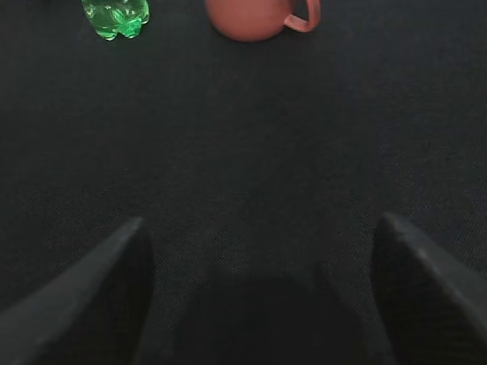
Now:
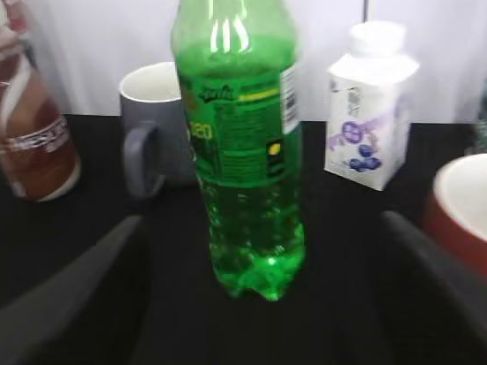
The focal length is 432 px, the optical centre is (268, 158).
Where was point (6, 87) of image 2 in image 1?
out of view
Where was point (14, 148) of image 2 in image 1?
out of view
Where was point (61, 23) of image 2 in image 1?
out of view
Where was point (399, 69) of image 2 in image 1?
out of view
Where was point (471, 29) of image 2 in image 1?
out of view
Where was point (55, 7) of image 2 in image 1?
out of view
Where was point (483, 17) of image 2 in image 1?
out of view
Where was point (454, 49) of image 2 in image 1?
out of view
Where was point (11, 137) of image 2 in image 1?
out of view
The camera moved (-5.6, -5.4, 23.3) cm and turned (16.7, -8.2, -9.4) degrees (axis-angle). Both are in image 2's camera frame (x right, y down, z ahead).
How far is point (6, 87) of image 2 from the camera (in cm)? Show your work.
In image 1: out of view, so can't triangulate
Estimated depth ≈ 34.6 cm
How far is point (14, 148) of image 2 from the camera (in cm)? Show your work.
In image 1: out of view, so can't triangulate
Estimated depth ≈ 37.2 cm
